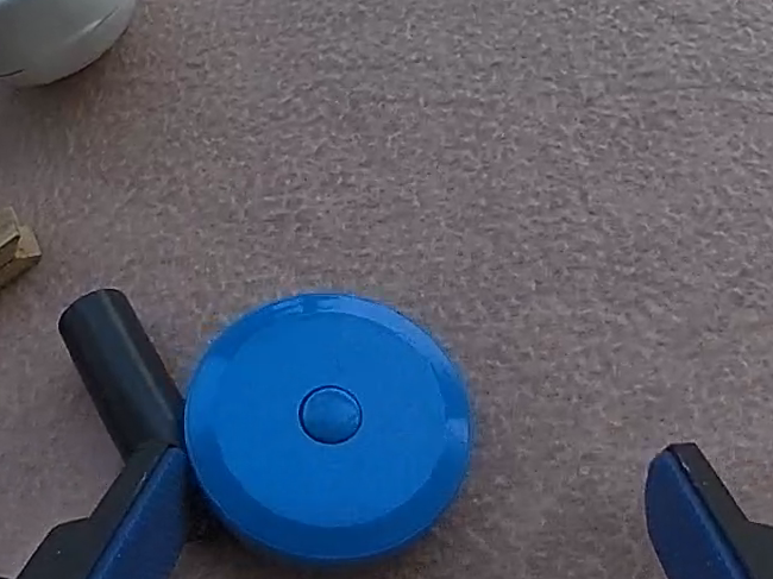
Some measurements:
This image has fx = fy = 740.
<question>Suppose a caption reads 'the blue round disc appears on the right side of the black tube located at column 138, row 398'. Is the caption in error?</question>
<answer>No.</answer>
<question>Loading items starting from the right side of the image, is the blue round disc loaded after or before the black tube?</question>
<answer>Before.</answer>
